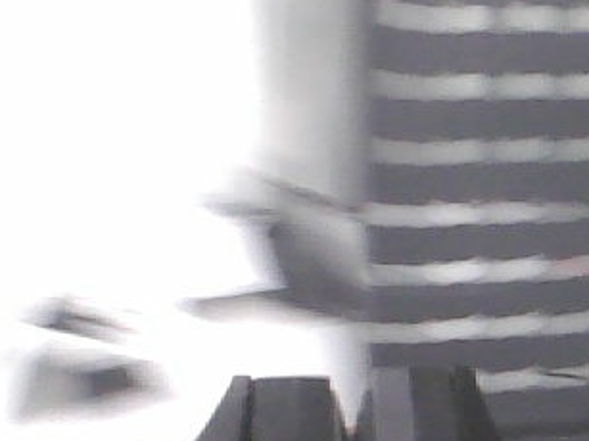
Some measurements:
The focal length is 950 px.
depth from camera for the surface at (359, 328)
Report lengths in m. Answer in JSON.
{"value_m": 0.269}
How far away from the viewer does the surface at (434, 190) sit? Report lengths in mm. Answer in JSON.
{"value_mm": 246}
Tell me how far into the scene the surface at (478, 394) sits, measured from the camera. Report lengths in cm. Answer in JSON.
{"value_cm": 10.6}
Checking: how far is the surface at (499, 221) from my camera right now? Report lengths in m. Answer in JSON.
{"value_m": 0.250}
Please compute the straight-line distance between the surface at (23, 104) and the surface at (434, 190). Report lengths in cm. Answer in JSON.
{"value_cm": 11.0}
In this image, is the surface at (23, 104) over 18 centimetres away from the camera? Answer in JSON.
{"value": true}
